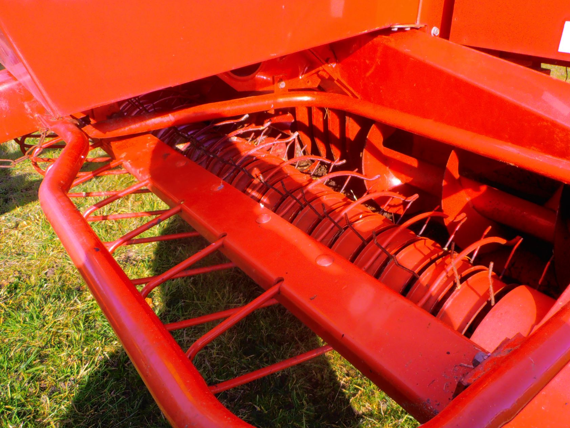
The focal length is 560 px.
Let me know the depth of the red metal wire rod at pixel (269, 370). (Unit: metres) Round it. Format: JSON
Answer: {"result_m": 1.1}
Distance from the red metal wire rod at pixel (269, 370) to the curved tubular frame at pixel (392, 118)? (Unit: metres) Round it. Format: JSON
Answer: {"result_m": 0.8}
How far is the curved tubular frame at pixel (392, 118) from me, looking through this camera? (Unit: metres) Round it. Format: JSON
Answer: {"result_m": 1.5}
How far away from the viewer does the spot at pixel (436, 21) sit? (Unit: metres) Round it. Format: JSON
Answer: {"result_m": 1.6}
Which has the larger distance to the camera, the spot at pixel (488, 330) or the spot at pixel (143, 158)? Format: JSON
Answer: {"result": "spot at pixel (143, 158)"}
I need the actual distance from the spot at pixel (488, 330) to the spot at pixel (143, 158), not the on-screen one. (Unit: metres) Round it. Format: JSON
Answer: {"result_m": 1.1}
What's the camera's distance to the spot at pixel (443, 72)? (Unit: metres) Round it. Format: JSON
Answer: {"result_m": 1.4}
